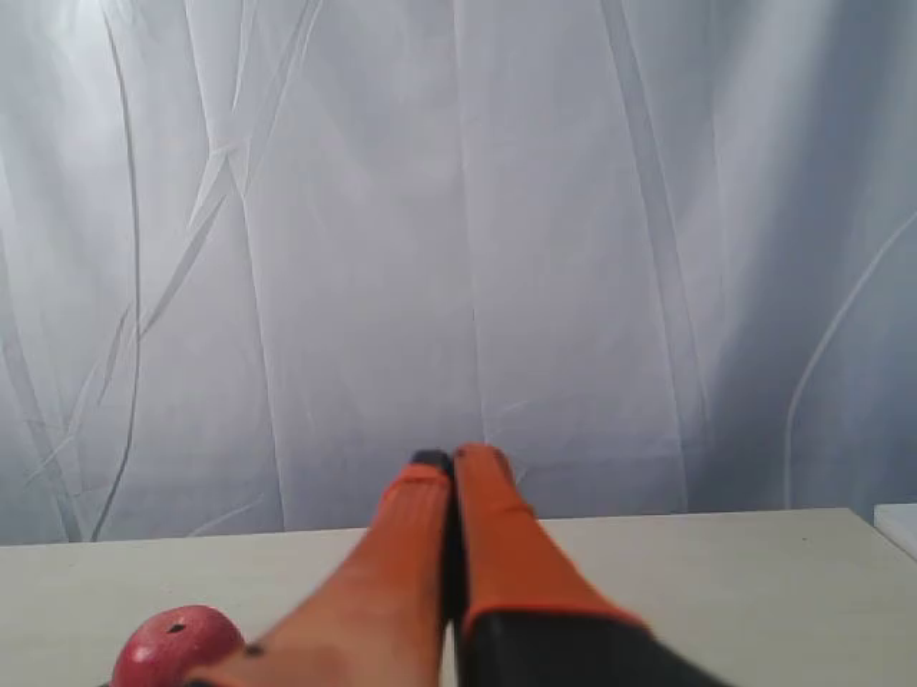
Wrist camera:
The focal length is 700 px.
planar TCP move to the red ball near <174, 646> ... 165 mm to the left and 262 mm down
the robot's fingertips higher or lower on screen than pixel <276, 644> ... higher
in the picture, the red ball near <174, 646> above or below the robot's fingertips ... below
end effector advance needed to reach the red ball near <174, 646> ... 230 mm
